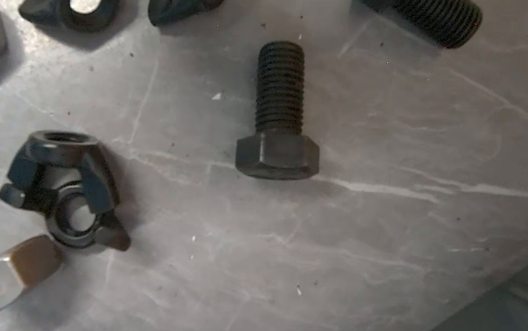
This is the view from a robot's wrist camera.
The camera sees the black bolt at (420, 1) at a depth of 12.5 cm.
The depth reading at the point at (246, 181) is 13.3 cm.
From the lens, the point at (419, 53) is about 14.1 cm away.
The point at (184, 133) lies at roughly 13.1 cm from the camera.
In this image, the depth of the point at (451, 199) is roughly 14.2 cm.
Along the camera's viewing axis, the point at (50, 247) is 11.2 cm out.
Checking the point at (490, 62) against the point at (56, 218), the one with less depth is the point at (56, 218).
